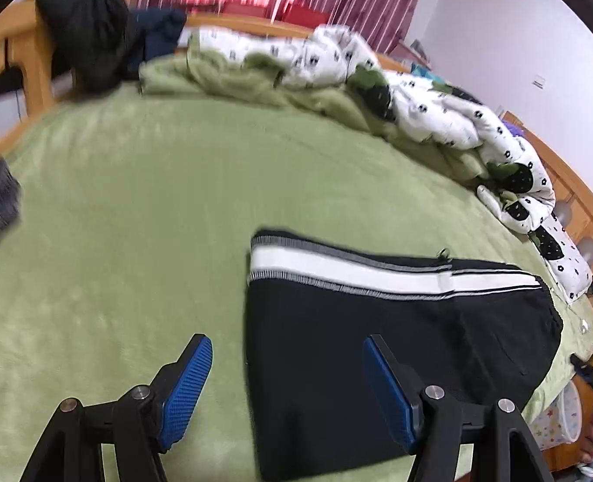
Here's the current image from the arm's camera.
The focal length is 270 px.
| deeper object, the surface at (474, 351) vs the surface at (166, 296) | the surface at (474, 351) |
| the surface at (130, 216) depth value | 29.9cm |
| the surface at (320, 408) range from camera | 19.1cm |
| the surface at (119, 311) z distance from camera | 21.1cm |
| depth to the surface at (463, 374) | 25.5cm |
| the surface at (388, 323) depth estimate | 28.1cm |
